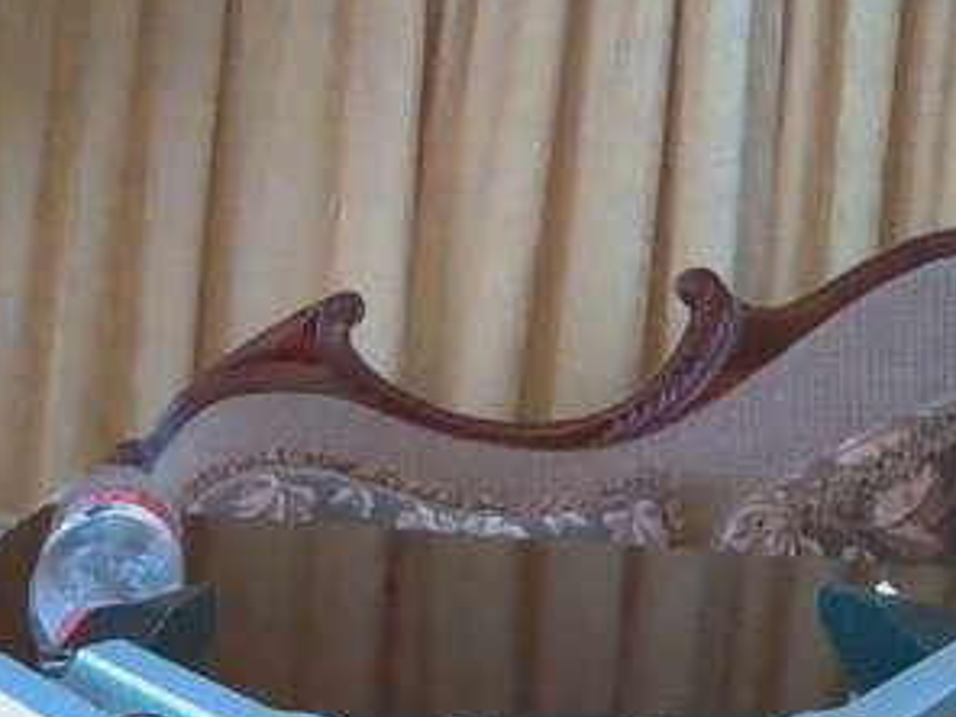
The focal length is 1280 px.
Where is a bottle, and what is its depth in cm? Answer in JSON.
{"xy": [111, 553], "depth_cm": 53.6}
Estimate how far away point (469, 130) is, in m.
2.516
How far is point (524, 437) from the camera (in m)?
1.969
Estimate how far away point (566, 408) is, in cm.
251.3
